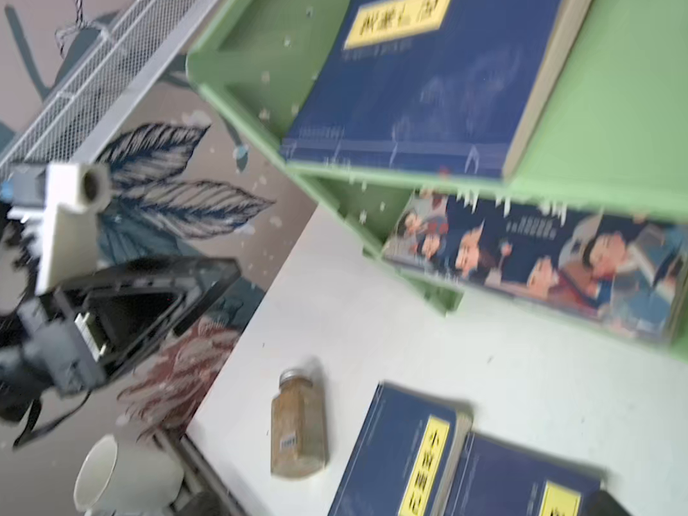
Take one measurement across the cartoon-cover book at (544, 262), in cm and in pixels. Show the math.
Physical size ≈ 23.2 cm
Edges: (389, 237), (687, 285)
Size in pixels = √((687 − 389)² + (285 − 237)²) = 302 px
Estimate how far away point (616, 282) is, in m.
0.268
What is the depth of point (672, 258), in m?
0.255
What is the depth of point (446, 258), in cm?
35.4
